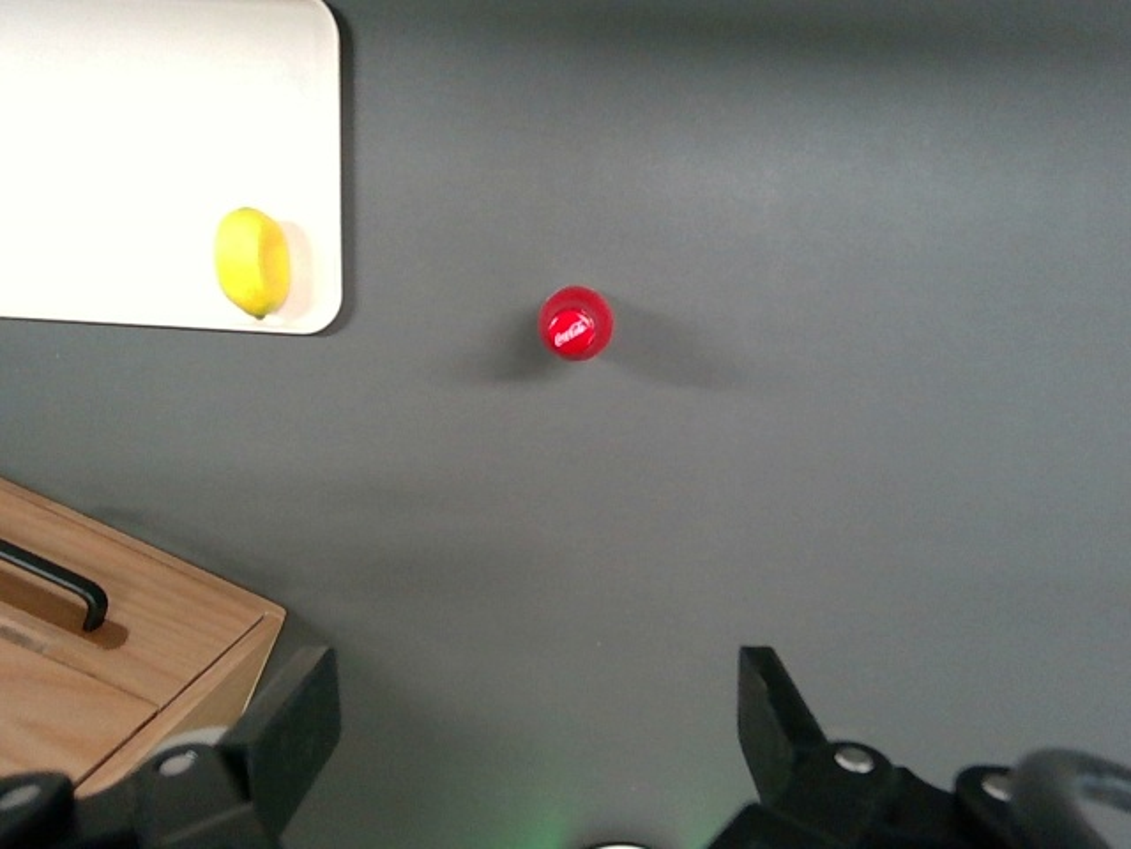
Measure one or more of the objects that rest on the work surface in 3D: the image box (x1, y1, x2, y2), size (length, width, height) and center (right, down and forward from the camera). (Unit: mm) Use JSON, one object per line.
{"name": "red bottle", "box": [539, 287, 615, 361], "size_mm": [48, 46, 137], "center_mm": [9, -77, 503]}

